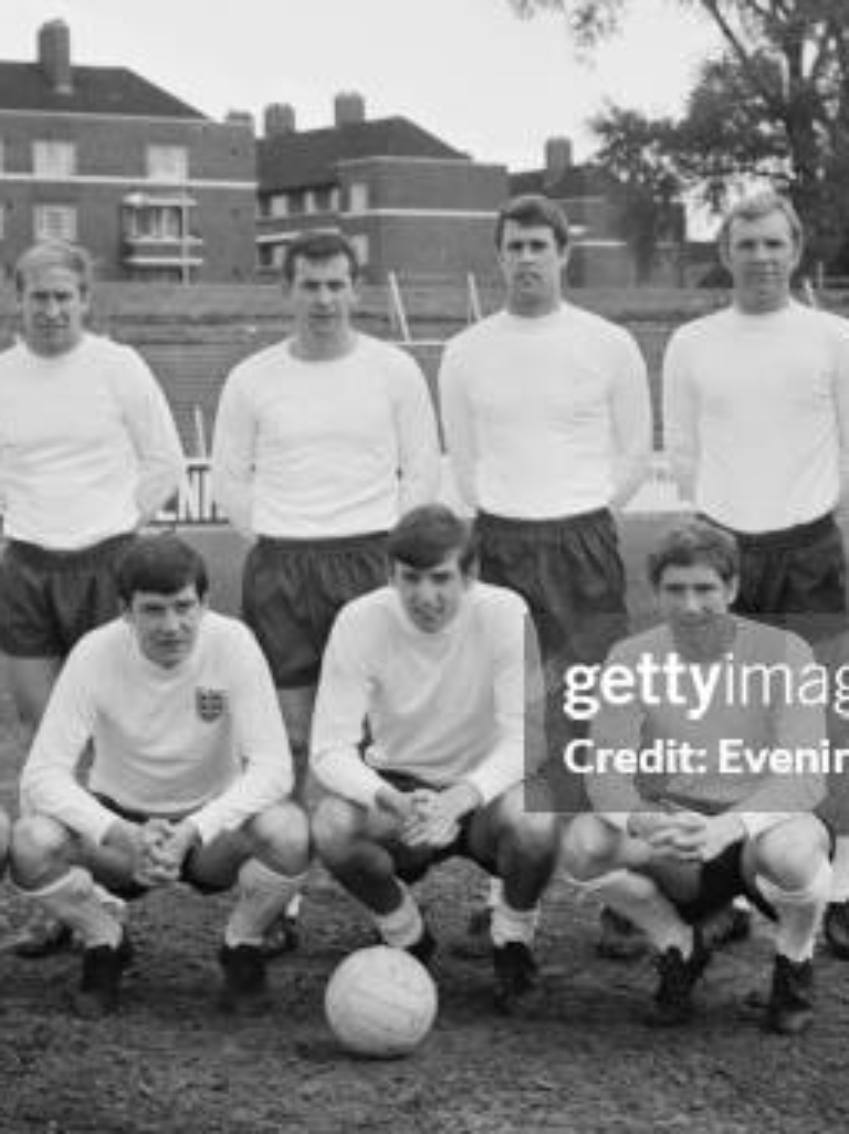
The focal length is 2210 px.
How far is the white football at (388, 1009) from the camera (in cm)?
560.9
